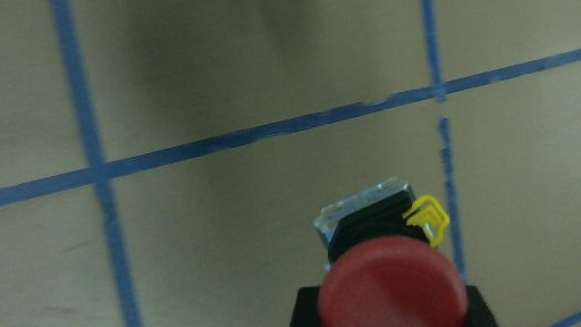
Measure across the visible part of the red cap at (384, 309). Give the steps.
True span ≈ 3.7 cm
Edge pixels: (319, 299), (463, 323)
Span in the image = sqrt((463 - 319)^2 + (323 - 299)^2) = 146 px
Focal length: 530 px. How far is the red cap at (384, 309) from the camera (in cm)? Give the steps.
Depth = focal length * true span / span in the image = 530 * 3.7 / 146 = 13.4 cm
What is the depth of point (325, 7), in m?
0.360
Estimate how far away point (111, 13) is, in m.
0.310
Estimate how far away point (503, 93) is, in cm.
42.5
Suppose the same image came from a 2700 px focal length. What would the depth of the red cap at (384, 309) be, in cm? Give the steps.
Depth = focal length * true span / span in the image = 2700 * 3.7 / 146 = 68.4 cm
